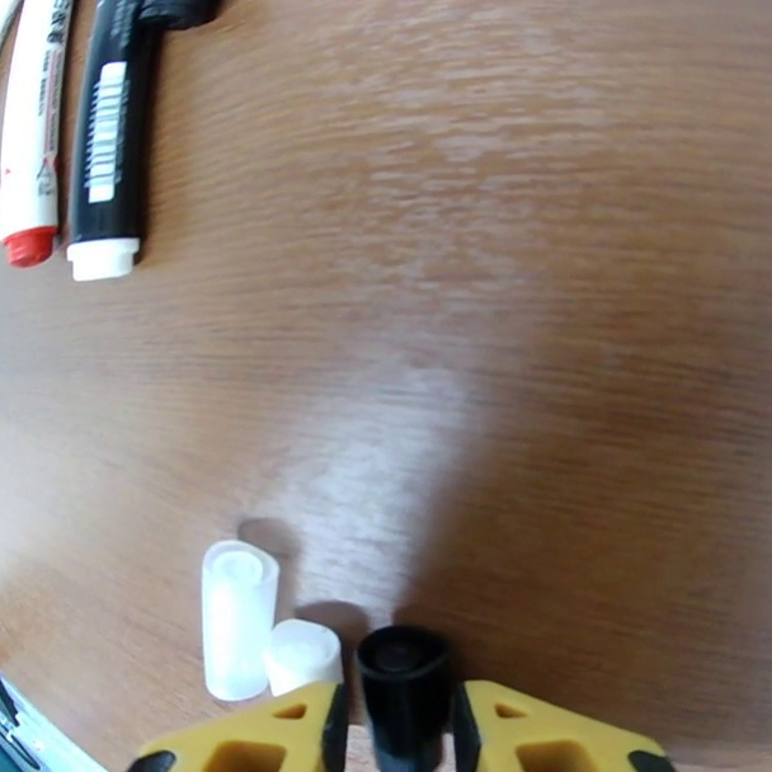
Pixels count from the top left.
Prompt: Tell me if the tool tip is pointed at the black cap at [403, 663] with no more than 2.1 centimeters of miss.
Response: Yes.

